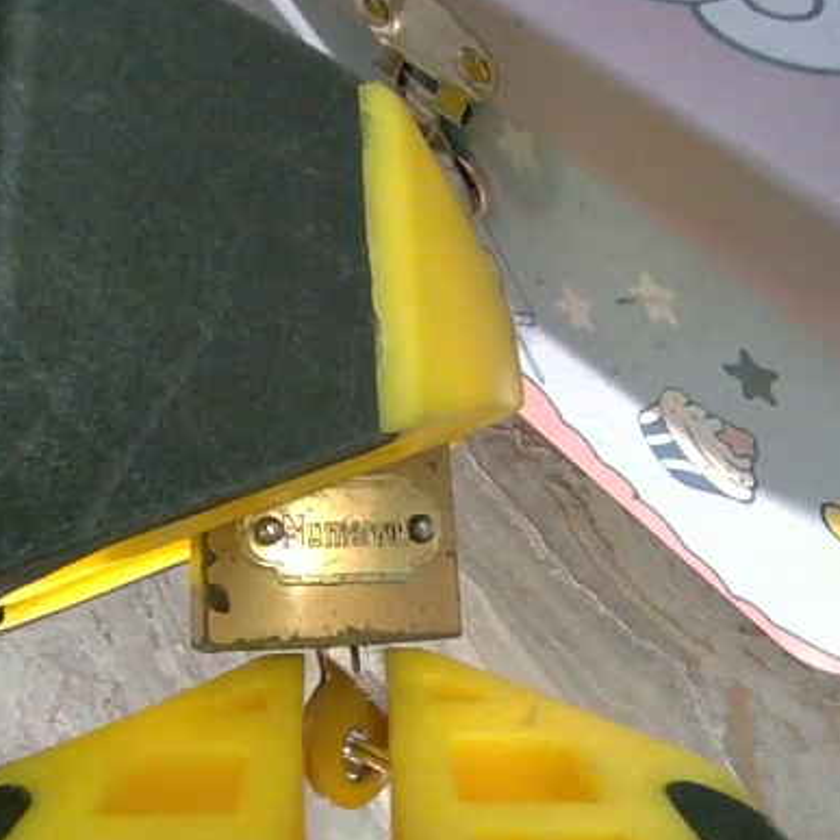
To bring the pastel tin box at column 728, row 181 to the middle of the view, should the viewport pan left or right? Format: JSON
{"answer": "right"}
If the goal is to get the pastel tin box at column 728, row 181 farther from the photo's vertical midline, should I tap its left or right side? Format: JSON
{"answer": "left"}
